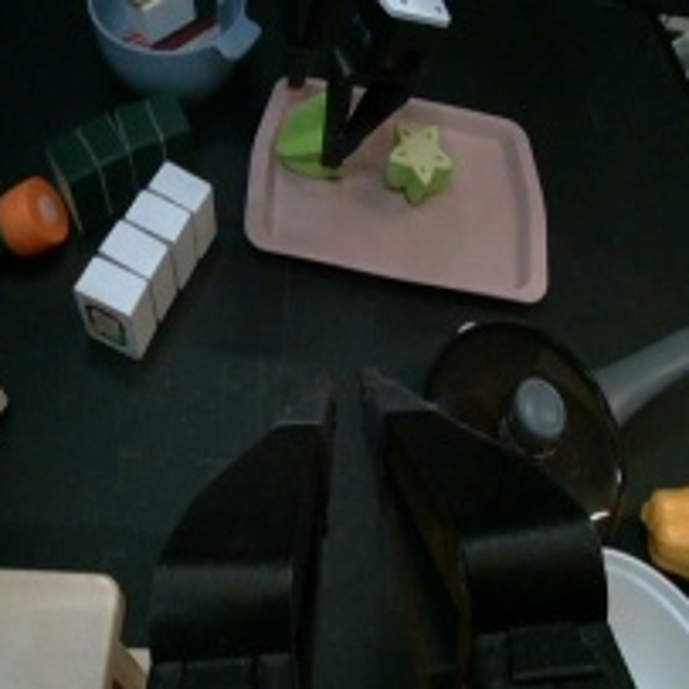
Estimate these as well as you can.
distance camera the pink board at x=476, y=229 38.1 cm.
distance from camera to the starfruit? 36.0 cm.
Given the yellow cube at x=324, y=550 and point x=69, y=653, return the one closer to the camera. Not visible.
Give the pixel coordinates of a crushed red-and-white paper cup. Not found.
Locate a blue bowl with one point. x=168, y=72
